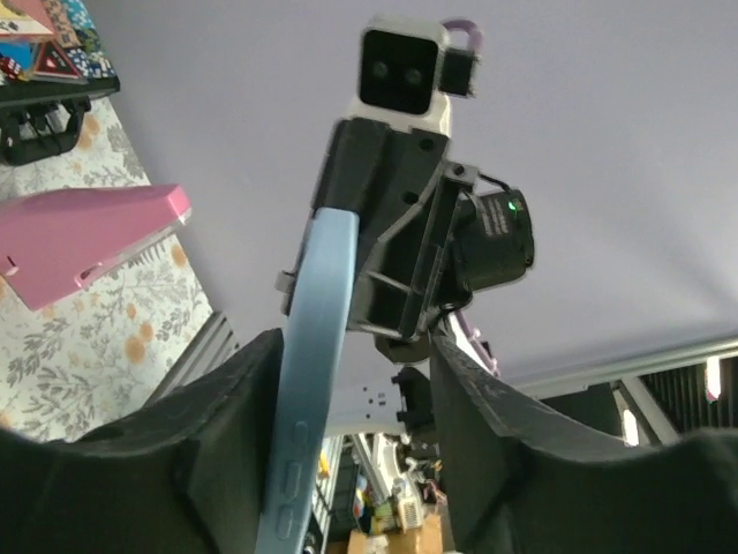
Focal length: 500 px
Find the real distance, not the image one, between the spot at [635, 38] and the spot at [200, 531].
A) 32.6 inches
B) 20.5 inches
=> A
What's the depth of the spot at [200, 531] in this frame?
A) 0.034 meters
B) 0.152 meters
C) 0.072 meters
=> C
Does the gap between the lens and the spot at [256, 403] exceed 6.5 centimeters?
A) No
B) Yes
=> B
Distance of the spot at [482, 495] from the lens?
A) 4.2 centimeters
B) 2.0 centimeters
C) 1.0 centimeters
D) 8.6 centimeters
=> D
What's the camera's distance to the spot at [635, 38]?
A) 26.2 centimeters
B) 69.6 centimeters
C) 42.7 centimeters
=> B
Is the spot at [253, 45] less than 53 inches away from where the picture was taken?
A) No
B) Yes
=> B
